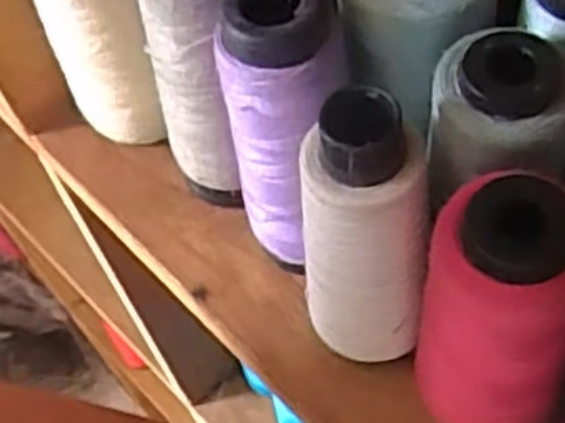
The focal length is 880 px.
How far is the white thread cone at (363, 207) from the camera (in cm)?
28.0
